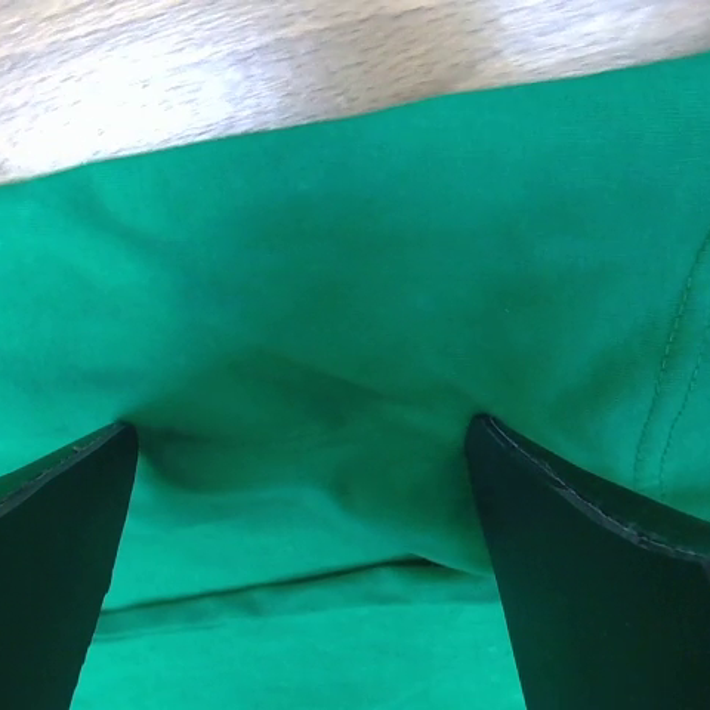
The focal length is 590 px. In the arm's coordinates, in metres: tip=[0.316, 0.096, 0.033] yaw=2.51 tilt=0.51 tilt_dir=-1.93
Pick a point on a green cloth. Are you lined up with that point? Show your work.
Green cloth: pixel (556, 258)
Where the gripper would land: (305, 421)
Offset right in the image ≈ 0.059 m
Offset up in the image ≈ 0.045 m
Image right, in the arm's axes = (cos(yaw), sin(yaw)) = (cos(2.51), sin(2.51)) = (-0.807, 0.590)
Image up, in the arm's axes = (-sin(yaw), cos(yaw)) = (-0.590, -0.807)
Move = offset right * image right + offset up * image up = 0.059 * (-0.807, 0.590) + 0.045 * (-0.590, -0.807) = (-0.074, -0.002) m
Target = tip + move = (0.316, 0.096) + (-0.074, -0.002) = (0.242, 0.094) m
Distance to move = sqrt((-0.074)^2 + (-0.002)^2) = 0.074 m
Lined up (within 0.02 m)? 0.074 >= 0.02, so no
